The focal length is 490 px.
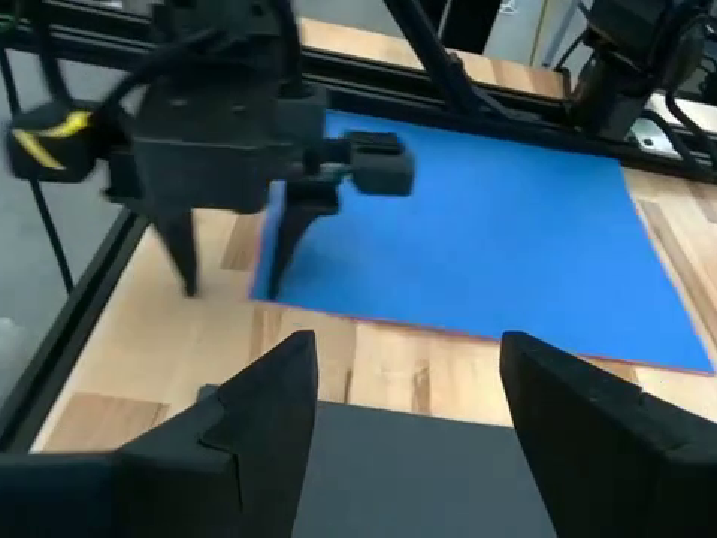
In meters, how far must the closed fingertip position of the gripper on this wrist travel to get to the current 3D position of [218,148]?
0.10

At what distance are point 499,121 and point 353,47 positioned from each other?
0.635 ft

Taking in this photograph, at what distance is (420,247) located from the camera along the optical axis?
0.34m

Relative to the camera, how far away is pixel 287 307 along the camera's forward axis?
0.941ft

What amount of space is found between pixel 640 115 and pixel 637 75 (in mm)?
43

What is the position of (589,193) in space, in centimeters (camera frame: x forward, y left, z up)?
(41.9, -20.3, 6.6)

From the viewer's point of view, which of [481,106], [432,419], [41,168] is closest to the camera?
[41,168]

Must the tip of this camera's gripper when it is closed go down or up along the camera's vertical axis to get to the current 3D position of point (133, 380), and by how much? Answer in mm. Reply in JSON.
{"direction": "down", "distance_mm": 37}

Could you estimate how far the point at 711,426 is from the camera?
0.210ft

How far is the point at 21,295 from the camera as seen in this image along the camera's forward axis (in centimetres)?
116.2

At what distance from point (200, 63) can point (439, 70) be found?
0.26 metres

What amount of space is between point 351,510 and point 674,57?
1.352 ft

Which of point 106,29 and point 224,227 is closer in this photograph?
point 224,227

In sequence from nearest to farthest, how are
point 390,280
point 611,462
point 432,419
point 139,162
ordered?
point 611,462 < point 139,162 < point 432,419 < point 390,280

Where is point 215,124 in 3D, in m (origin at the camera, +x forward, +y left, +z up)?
(0.175, 0.051, 0.052)

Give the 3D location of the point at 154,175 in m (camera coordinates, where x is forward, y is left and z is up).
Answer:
(0.175, 0.073, 0.034)

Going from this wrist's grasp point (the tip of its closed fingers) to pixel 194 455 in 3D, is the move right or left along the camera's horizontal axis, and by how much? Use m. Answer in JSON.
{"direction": "left", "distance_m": 0.032}

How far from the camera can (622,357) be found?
0.992ft

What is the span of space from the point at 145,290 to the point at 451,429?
18.6cm

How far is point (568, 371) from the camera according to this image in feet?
0.27

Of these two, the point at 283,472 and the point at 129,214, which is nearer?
the point at 283,472

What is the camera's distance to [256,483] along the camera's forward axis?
6.3 cm

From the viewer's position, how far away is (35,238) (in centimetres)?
127.8

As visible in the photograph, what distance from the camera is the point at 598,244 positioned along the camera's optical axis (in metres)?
0.37

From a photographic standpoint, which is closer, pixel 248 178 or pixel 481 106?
pixel 248 178

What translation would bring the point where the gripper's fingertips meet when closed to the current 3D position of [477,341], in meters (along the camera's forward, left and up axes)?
(0.184, -0.059, -0.025)

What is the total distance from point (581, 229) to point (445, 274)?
0.452 feet
